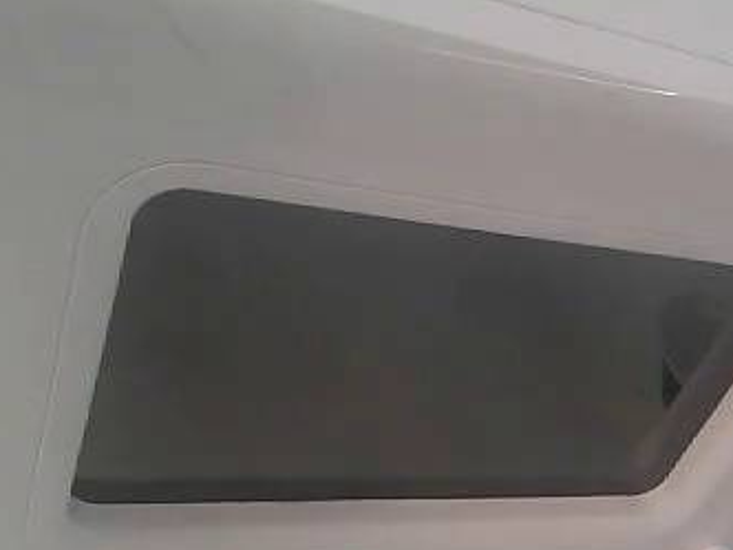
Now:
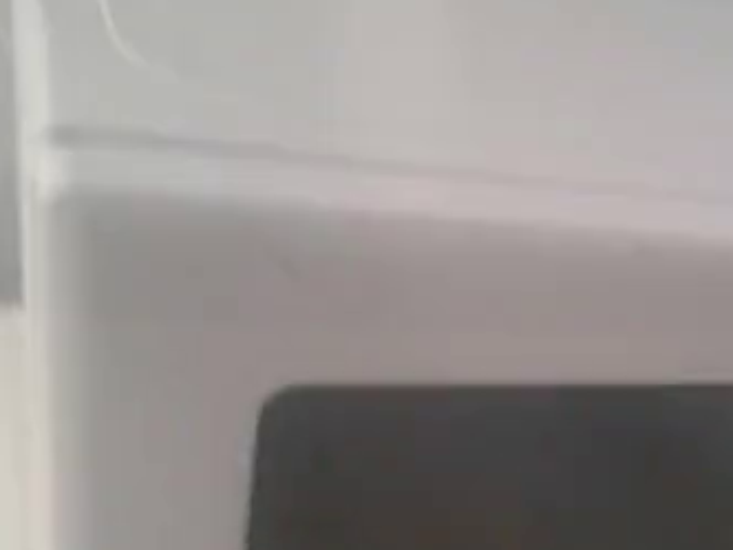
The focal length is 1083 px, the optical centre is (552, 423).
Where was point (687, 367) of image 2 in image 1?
[627, 231]
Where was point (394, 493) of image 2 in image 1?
[279, 325]
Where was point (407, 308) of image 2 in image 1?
[322, 114]
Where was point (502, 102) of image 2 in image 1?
out of view
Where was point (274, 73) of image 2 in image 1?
out of view
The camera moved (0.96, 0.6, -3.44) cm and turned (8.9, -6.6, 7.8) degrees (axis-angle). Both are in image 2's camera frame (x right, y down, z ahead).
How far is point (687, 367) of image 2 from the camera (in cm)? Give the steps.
Same point in image 1: (627, 231)
Lens distortion: small
Corrected for the turn = (627, 231) rotated by (-8.9, 6.6, -7.8) degrees = (736, 383)
Parallax in x = 736 - 687 = 49 px
Pixels from centre = 736 - 552 = 184 px
Depth = (focal length * move right - pixels from centre * move ahead) / parallax = (1083 * 0.96 - 184 * (-3.44)) / 49 = (1039.68 - (-632.96)) / 49 = 1672.64 / 49 = 34.1 cm
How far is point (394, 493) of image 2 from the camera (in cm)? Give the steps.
Same point in image 1: (279, 325)
Lens distortion: small
Corrected for the turn = (279, 325) rotated by (-8.9, 6.6, -7.8) degrees = (409, 522)
Parallax in y = 522 - 493 = 29 px
Pixels from centre = 522 - 423 = 99 px
Depth = (focal length * move down - pixels from centre * move ahead) / parallax = (1083 * 0.6 - 99 * (-3.44)) / 29 = (649.8 - (-340.56)) / 29 = 990.36 / 29 = 34.2 cm
